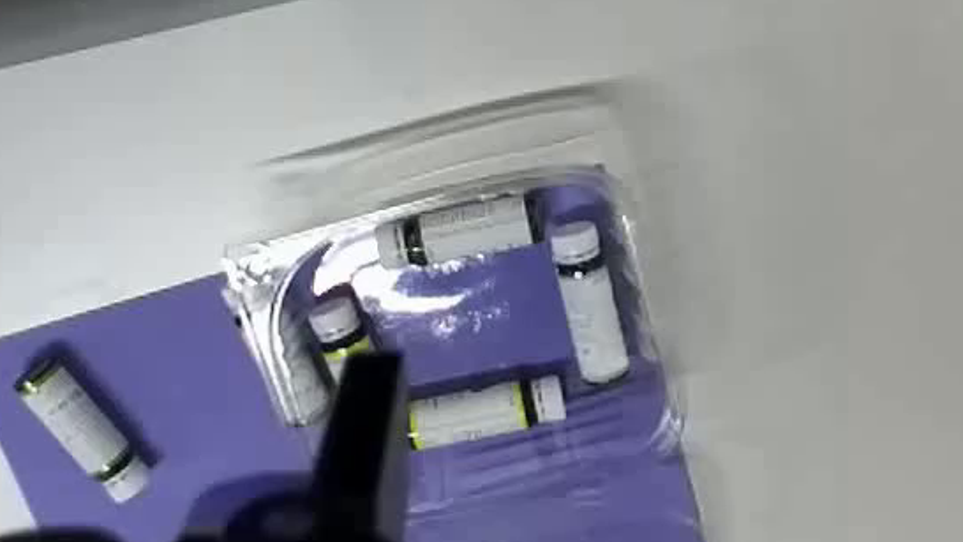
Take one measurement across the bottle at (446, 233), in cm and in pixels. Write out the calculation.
True size ≈ 7.3 cm
Edges: (378, 248), (529, 216)
Apparent size = √((529 − 378)² + (248 − 216)²) = 154 px
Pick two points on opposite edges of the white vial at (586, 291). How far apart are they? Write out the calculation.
True size ≈ 8.3 cm
Edges: (570, 222), (608, 382)
Apparent size = √((608 − 570)² + (382 − 222)²) = 164 px
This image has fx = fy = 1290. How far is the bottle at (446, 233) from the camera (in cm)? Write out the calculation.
Depth = focal length × true size ÷ apparent size = 1290 × 7.3 ÷ 154 = 61.1 cm
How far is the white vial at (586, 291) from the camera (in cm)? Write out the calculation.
Depth = focal length × true size ÷ apparent size = 1290 × 8.3 ÷ 164 = 65.3 cm
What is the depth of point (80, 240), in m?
0.624
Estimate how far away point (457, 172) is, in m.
0.621
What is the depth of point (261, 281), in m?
0.625
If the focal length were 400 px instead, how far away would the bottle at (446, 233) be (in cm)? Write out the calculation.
Depth = focal length × true size ÷ apparent size = 400 × 7.3 ÷ 154 = 19.0 cm
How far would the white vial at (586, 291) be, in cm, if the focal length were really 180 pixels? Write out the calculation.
Depth = focal length × true size ÷ apparent size = 180 × 8.3 ÷ 164 = 9.1 cm
